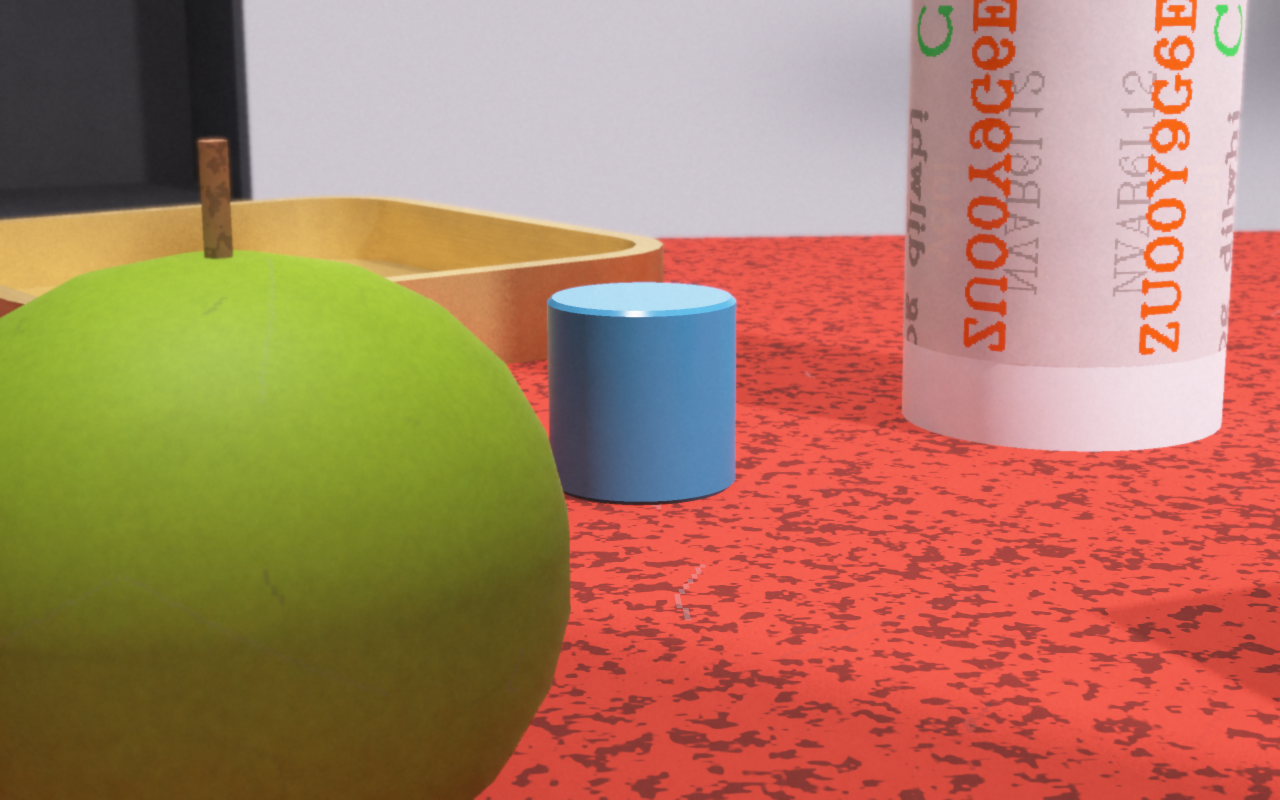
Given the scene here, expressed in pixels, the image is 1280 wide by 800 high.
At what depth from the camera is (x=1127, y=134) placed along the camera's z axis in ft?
1.06

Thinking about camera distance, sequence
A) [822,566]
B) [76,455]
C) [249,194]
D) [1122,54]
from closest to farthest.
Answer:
[76,455] → [822,566] → [1122,54] → [249,194]

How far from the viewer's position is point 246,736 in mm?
147

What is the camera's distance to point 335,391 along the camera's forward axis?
0.502 feet

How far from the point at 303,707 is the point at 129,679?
1.3cm

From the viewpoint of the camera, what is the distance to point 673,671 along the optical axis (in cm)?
22.9

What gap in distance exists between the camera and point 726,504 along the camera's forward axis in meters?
0.30

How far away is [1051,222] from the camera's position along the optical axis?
32.8 cm

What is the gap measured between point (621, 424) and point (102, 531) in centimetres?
15.8

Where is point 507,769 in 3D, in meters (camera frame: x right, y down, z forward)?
(-0.014, 0.038, 0.201)

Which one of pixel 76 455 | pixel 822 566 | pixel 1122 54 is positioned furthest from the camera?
pixel 1122 54

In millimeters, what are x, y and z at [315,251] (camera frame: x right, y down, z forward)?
(-93, -43, 554)

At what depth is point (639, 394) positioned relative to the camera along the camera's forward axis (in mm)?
298

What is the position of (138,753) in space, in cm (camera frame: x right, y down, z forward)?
(-3.8, 2.7, 14.7)

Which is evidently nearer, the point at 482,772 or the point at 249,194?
the point at 482,772

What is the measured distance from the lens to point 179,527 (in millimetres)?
145

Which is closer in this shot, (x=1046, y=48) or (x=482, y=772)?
(x=482, y=772)

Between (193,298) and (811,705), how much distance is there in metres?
0.09

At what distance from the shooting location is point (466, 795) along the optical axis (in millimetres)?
166

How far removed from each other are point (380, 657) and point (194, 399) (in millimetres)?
25

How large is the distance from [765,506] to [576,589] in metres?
0.05

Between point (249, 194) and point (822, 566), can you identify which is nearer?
point (822, 566)
